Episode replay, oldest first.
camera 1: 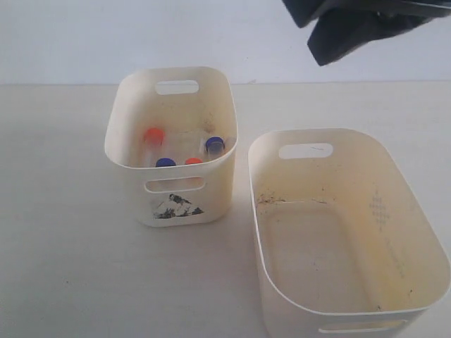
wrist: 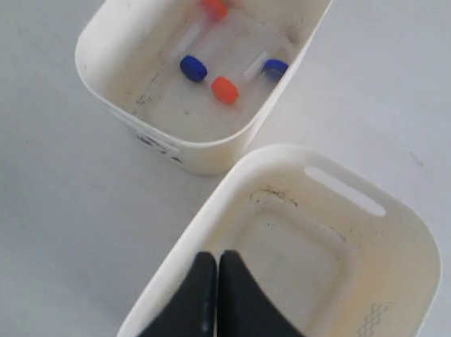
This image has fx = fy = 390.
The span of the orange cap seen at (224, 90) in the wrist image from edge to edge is 1.4in.
